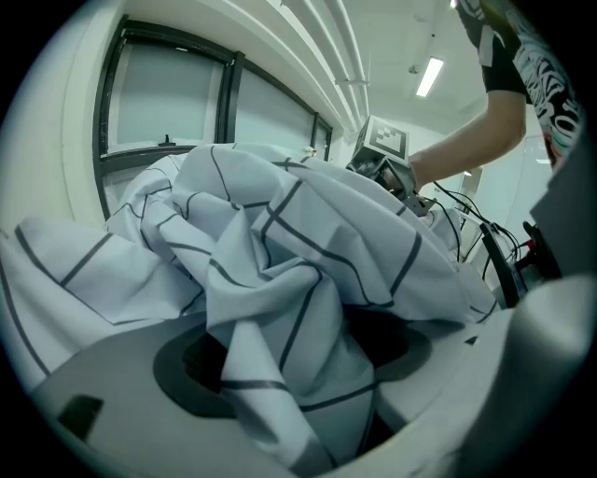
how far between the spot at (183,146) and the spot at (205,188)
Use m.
1.03
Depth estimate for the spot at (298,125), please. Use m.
1.72
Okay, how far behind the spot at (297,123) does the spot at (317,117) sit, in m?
0.28
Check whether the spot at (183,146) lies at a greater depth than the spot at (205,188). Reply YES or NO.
YES
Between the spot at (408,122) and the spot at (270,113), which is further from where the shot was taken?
spot at (408,122)
